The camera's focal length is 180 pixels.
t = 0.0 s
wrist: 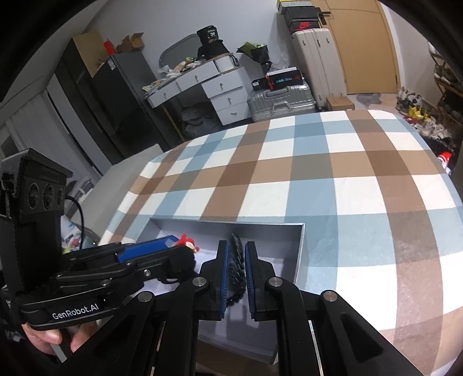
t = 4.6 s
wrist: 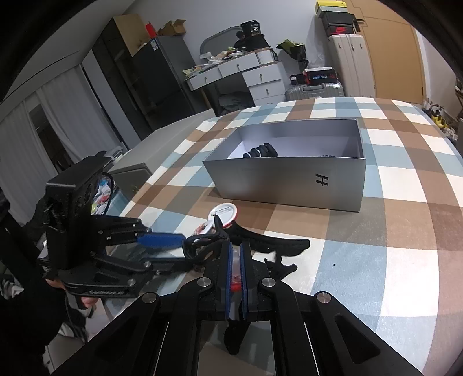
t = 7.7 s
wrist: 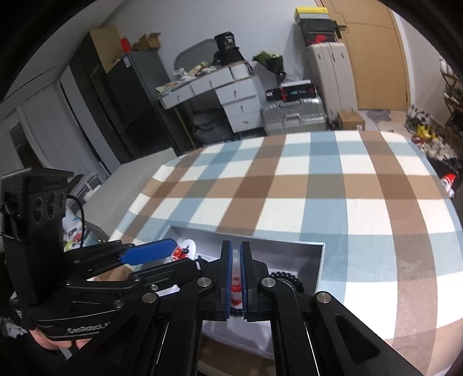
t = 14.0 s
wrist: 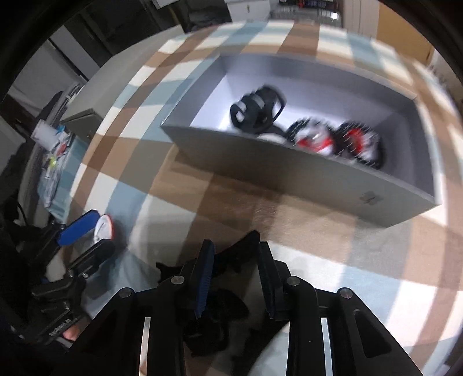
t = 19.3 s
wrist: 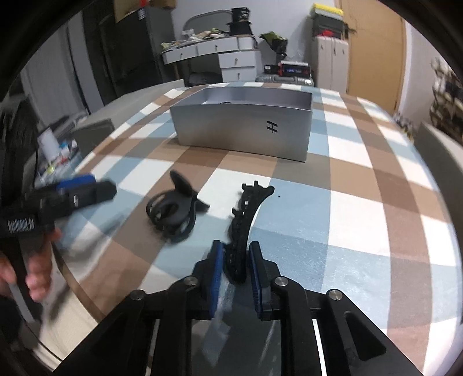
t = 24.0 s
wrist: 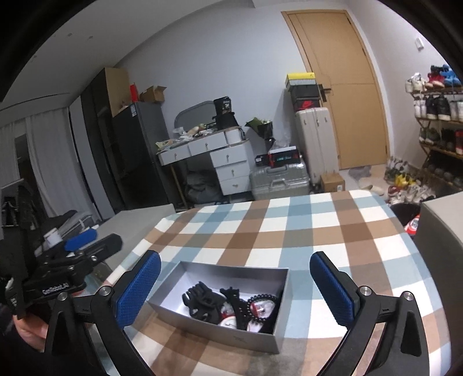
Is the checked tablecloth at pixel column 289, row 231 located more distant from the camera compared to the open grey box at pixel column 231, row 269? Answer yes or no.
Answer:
Yes
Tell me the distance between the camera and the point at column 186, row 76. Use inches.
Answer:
Approx. 71.0 inches
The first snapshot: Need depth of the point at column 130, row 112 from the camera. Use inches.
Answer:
Approx. 61.1 inches
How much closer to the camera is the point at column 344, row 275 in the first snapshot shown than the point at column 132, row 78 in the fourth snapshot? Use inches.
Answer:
5.5 inches
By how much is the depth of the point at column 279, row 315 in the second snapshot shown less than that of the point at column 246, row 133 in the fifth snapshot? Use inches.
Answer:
5.6 inches
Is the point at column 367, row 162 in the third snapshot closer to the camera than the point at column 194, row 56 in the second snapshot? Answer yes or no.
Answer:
Yes
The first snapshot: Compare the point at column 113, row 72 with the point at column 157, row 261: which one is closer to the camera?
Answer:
The point at column 157, row 261
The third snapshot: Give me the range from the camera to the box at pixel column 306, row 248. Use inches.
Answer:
Approx. 5.5 inches
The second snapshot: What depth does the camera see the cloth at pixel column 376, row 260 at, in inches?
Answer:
Approx. 4.5 inches
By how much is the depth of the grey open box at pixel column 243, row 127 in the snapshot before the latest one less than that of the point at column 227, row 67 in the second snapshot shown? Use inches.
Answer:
44.6 inches
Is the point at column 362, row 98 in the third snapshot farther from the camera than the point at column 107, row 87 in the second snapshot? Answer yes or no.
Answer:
No
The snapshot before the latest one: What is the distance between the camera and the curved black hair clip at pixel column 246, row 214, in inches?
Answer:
Approx. 5.6 inches
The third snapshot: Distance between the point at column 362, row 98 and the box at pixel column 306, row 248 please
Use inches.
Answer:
Approx. 83.0 inches
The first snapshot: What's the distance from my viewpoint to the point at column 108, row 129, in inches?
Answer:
Approx. 70.9 inches
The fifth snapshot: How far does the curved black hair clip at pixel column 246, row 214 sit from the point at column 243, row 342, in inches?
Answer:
Approx. 3.8 inches
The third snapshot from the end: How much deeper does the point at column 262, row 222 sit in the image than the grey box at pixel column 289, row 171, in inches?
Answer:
Approx. 1.4 inches
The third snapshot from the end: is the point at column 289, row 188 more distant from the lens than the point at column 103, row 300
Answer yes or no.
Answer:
No
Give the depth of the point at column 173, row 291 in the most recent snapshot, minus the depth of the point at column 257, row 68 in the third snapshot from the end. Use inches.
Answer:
4.9 inches
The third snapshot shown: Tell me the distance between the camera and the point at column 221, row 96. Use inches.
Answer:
Approx. 54.3 inches
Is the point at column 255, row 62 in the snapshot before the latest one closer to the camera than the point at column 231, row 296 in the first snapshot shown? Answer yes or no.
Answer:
No
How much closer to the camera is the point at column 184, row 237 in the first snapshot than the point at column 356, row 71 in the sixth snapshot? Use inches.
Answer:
46.5 inches
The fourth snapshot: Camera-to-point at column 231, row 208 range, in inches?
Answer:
Approx. 5.7 inches
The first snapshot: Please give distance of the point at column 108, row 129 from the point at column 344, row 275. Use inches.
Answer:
Approx. 105.5 inches
